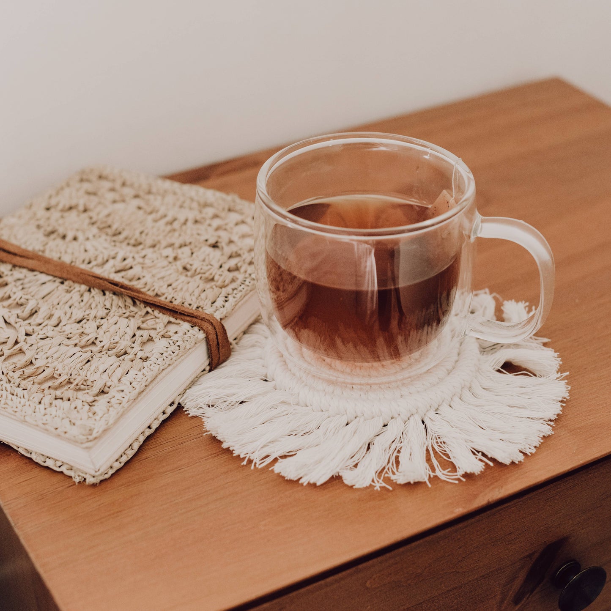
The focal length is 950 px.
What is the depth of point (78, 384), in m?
0.394
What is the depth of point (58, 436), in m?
0.374
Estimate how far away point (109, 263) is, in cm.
46.1
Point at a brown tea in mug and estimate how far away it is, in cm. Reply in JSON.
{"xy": [359, 281], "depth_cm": 37.1}
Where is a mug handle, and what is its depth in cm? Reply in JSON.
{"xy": [544, 275], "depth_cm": 39.0}
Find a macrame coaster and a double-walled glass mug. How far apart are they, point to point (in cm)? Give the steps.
Macrame coaster: pixel (385, 413), depth ≈ 39.5 cm
Double-walled glass mug: pixel (377, 252), depth ≈ 36.5 cm
Difference across the image ≈ 6.6 cm
Depth difference = 39.5 − 36.5 = 3.0 cm
Distance = √(difference across the image² + depth difference²) = √(6.6² + 3.0²) = 7.2 cm
